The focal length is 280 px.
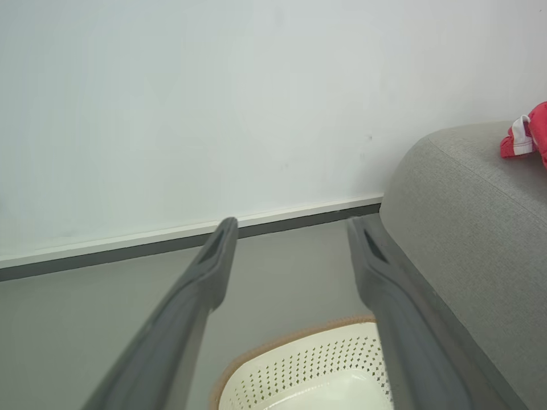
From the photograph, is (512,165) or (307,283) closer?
(512,165)

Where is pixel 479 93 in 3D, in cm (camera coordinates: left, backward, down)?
(-51.8, -65.4, -28.3)

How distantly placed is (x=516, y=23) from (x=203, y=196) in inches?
31.30

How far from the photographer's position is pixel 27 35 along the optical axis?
38.2 cm

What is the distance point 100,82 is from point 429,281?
659mm

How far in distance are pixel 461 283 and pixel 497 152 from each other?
226 millimetres

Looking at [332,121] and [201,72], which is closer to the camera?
[201,72]

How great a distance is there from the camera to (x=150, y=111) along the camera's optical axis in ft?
1.590

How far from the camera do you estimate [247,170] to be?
0.604 m

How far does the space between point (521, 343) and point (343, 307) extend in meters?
0.306

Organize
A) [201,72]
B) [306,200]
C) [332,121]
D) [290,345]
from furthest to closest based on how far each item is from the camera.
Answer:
[306,200], [332,121], [201,72], [290,345]

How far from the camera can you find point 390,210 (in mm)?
581

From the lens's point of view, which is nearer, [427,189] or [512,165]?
[512,165]

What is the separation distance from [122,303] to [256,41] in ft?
1.836

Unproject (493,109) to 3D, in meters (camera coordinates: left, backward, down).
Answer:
(-0.593, -0.696, -0.261)

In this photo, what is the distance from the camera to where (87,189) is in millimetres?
532

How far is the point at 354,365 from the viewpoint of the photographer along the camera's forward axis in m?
0.462

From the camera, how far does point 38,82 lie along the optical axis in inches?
16.46

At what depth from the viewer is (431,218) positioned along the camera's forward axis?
477 millimetres

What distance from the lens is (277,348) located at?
38.2 cm

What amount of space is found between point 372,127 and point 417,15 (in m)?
0.224

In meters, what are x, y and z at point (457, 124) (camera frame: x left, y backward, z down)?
(-0.487, -0.694, -0.213)

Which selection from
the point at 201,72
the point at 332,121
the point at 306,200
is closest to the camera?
the point at 201,72
